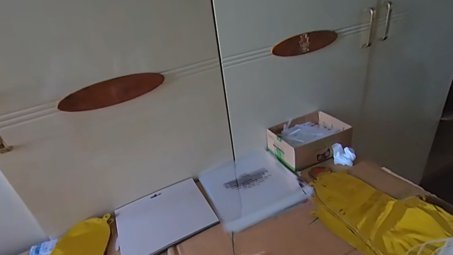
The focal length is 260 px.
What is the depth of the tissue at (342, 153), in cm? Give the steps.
Opposite edges: (333, 156), (356, 156)
Actual size ≈ 5.7 cm
Apparent size = 356 − 333 = 23 px
Distance from the camera = focal length × actual size / apparent size = 260 × 5.7 / 23 = 64.4 cm
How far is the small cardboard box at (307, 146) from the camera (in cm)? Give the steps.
Opposite edges: (273, 154), (351, 125)
Actual size ≈ 22.9 cm
Apparent size = √((351 − 273)² + (154 − 125)²) = 83 px
Distance from the camera = focal length × actual size / apparent size = 260 × 22.9 / 83 = 71.7 cm
